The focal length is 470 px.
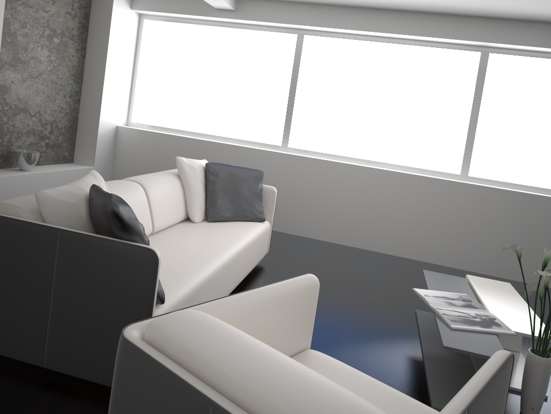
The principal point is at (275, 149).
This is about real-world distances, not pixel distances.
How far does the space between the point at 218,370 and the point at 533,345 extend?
1.92 metres

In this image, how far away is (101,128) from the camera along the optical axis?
5.45 meters

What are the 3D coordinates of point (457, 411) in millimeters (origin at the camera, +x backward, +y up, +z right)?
(-1052, -580, 403)

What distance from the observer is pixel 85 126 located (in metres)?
5.45

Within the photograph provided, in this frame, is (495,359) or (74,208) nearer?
(495,359)

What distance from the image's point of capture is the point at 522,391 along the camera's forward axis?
229cm

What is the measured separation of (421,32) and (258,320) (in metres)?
3.98

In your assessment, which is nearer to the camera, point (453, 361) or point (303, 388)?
point (303, 388)

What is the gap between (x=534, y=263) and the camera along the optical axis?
4598 mm

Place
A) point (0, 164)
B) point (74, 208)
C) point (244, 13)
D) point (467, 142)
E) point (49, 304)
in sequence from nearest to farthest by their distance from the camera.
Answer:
1. point (49, 304)
2. point (74, 208)
3. point (0, 164)
4. point (467, 142)
5. point (244, 13)

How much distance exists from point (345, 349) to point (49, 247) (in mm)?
1683

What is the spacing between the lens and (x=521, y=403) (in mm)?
2298

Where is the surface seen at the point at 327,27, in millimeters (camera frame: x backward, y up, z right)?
(-5050, 1307, 554)

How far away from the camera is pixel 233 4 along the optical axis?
5219mm

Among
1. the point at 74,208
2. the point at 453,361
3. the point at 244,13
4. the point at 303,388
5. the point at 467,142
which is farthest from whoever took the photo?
the point at 244,13

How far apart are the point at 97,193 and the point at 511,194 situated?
3.98m

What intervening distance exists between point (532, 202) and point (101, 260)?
13.6 feet

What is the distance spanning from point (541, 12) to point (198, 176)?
10.9 ft

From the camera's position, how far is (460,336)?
7.62 feet

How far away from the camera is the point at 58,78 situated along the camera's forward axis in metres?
5.06

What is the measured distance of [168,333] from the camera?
1.15 meters

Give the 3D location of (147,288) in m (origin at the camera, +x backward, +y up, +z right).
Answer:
(-1.90, -0.55, -0.51)
